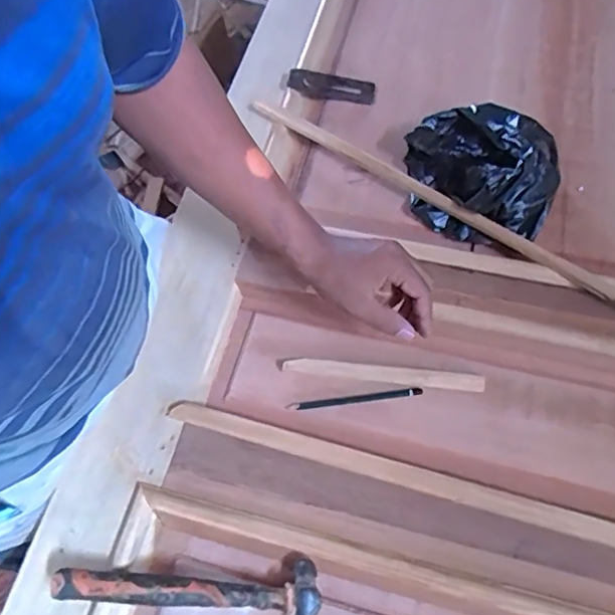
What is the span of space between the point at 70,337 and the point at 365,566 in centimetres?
36.0

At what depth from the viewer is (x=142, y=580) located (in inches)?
20.85

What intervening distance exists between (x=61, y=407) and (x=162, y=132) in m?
0.25

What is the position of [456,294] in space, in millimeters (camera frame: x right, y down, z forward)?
(184, -16, 698)

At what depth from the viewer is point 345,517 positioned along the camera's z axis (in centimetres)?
58.2

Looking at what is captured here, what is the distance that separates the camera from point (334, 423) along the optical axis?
0.64 metres

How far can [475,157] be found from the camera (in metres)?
0.72

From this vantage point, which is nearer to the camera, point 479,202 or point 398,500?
point 398,500

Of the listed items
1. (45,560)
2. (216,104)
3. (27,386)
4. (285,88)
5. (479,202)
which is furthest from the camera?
(285,88)

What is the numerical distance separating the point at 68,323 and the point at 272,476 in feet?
1.00

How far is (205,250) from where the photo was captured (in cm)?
72.7

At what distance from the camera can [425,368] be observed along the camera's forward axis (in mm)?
658

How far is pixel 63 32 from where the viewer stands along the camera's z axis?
0.28 metres

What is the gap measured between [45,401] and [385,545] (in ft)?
1.15

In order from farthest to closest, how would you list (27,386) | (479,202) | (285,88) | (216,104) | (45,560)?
(285,88)
(479,202)
(45,560)
(216,104)
(27,386)

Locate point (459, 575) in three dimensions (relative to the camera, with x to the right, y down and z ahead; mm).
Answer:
(145, 255, 544)

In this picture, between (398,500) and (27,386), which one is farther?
(398,500)

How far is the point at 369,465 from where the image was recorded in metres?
0.60

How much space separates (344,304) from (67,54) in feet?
1.14

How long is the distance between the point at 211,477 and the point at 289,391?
0.13 m

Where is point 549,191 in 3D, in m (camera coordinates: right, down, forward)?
(0.298, -0.143, 0.699)

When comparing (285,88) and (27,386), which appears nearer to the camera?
(27,386)

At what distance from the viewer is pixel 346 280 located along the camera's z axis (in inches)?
22.06
